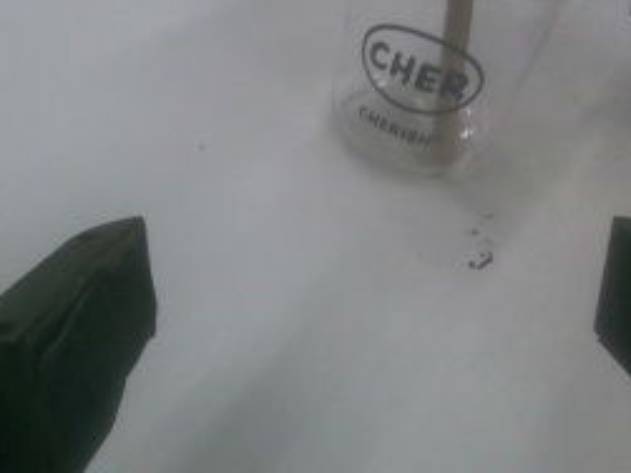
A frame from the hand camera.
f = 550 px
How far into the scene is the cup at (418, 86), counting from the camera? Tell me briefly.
The cup at (418, 86) sits 18.1 cm from the camera.
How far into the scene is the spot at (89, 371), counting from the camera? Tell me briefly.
The spot at (89, 371) sits 7.2 cm from the camera.
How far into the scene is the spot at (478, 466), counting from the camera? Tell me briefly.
The spot at (478, 466) sits 15.6 cm from the camera.
